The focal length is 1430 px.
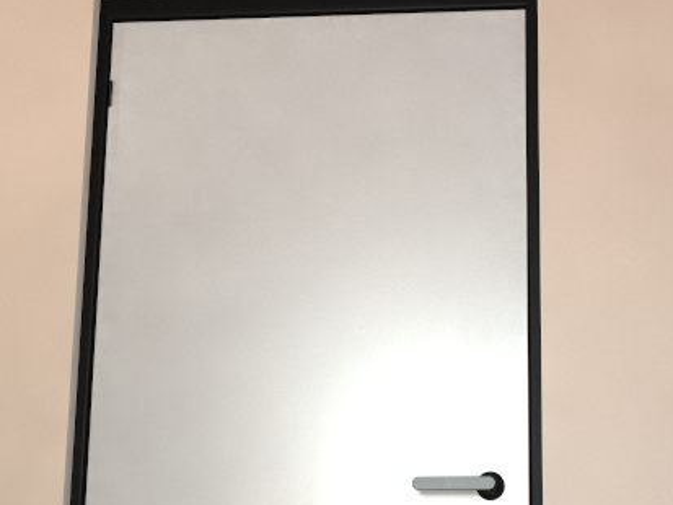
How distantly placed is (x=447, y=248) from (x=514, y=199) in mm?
180

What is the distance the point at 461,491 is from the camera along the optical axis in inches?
116

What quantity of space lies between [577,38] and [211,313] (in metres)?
1.00

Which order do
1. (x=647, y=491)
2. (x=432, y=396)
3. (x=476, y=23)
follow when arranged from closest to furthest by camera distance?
(x=647, y=491)
(x=432, y=396)
(x=476, y=23)

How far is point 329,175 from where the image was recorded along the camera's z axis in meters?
3.18

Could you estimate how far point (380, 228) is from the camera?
3.13 m

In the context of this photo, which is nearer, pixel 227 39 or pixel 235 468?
pixel 235 468

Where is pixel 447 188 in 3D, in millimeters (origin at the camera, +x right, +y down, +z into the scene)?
(244, -140, 3132)

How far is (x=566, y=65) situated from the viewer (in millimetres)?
3108

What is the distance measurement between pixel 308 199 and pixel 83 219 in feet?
1.62

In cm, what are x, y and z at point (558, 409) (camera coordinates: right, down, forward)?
(45, 32, 290)

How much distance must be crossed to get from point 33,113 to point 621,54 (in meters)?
1.30

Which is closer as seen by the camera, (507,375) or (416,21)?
(507,375)

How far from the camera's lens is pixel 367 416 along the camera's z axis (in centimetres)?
302

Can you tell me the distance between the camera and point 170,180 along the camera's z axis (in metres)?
3.25

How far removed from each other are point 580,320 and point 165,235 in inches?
36.8

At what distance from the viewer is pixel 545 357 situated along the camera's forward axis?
2939 millimetres

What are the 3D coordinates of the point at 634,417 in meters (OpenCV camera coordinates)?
(0.61, 0.34, 2.87)

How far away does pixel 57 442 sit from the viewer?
306 cm

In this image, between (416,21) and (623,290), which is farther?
(416,21)

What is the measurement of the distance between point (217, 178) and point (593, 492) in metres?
1.08

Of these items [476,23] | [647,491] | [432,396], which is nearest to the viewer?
[647,491]

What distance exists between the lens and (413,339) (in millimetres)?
3051
